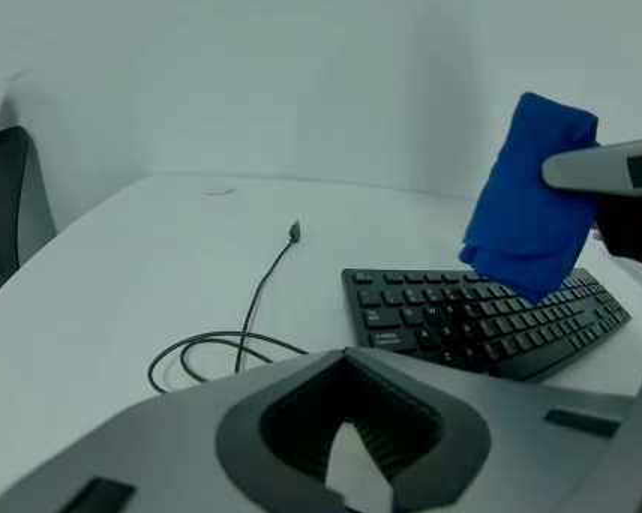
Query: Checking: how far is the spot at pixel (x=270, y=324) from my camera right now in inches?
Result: 7.0
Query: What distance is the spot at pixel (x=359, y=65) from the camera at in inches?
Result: 13.5
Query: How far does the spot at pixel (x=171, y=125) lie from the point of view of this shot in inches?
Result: 14.7
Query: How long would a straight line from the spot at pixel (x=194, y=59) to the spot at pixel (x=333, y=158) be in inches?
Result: 13.4
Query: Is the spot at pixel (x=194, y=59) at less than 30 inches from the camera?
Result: yep
